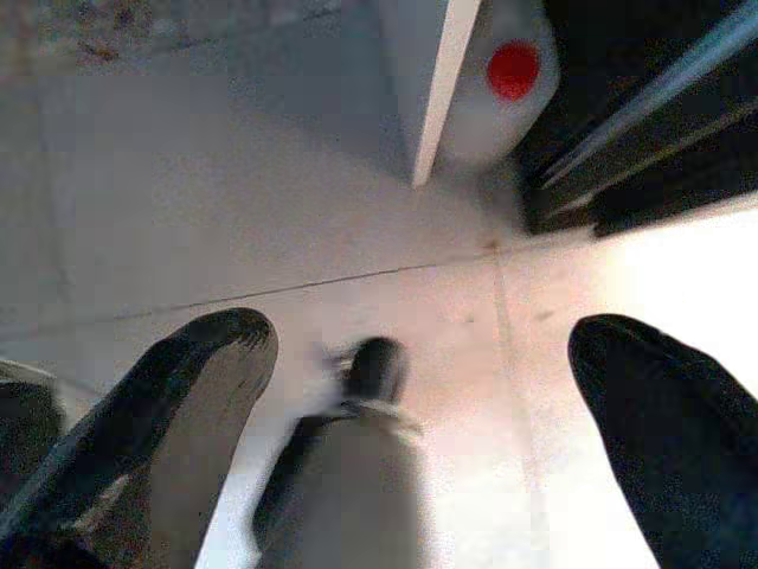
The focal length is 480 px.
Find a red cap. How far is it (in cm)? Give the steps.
Position in the image: (498, 78)
Opposite edges: (487, 70), (539, 70)
Apparent span = 539 - 487 = 52 px
Physical span ~ 4.6 cm
Depth = focal length * physical span / apparent span = 480 * 4.6 / 52 = 42.5 cm
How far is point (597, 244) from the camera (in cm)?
60.4
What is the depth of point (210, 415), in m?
0.07
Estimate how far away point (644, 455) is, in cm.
7.9
